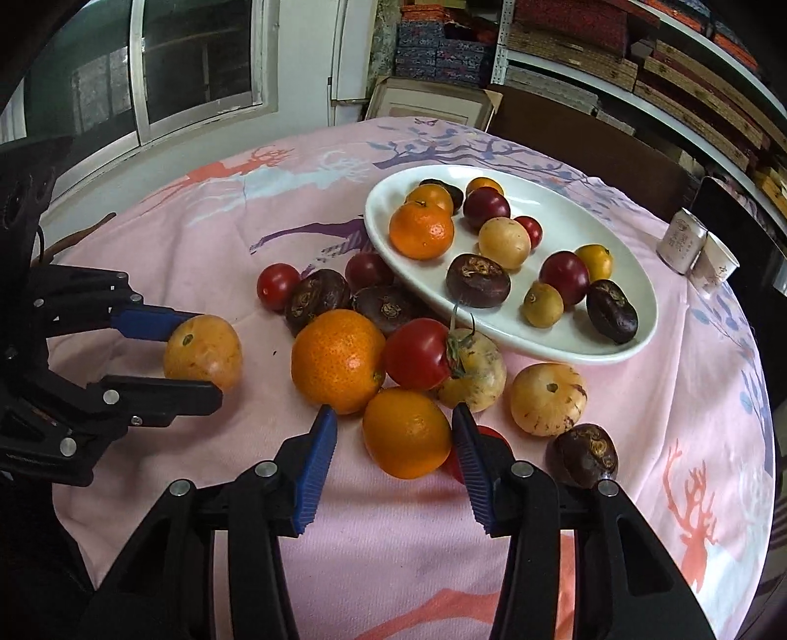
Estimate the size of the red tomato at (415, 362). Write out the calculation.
Real size: about 2.8 cm
Opposite edges: (414, 319), (417, 390)
Size in pixels = sqrt((417 - 414)^2 + (390 - 319)^2) = 71 px
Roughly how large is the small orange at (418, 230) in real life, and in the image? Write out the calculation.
Real size: about 4.4 cm
Opposite edges: (390, 221), (452, 241)
Size in pixels = sqrt((452 - 390)^2 + (241 - 221)^2) = 65 px
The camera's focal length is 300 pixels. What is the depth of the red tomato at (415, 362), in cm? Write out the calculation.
Distance from the camera = focal length * real size / size in pixels = 300 * 2.8 / 71 = 11.8 cm
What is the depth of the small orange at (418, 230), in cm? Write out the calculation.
Distance from the camera = focal length * real size / size in pixels = 300 * 4.4 / 65 = 20.3 cm
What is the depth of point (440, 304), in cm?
14.8
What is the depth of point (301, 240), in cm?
23.6
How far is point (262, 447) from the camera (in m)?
0.127
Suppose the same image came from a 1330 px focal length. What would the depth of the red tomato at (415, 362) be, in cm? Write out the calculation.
Distance from the camera = focal length * real size / size in pixels = 1330 * 2.8 / 71 = 52.5 cm
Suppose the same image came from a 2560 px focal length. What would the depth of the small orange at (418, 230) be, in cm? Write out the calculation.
Distance from the camera = focal length * real size / size in pixels = 2560 * 4.4 / 65 = 173.3 cm
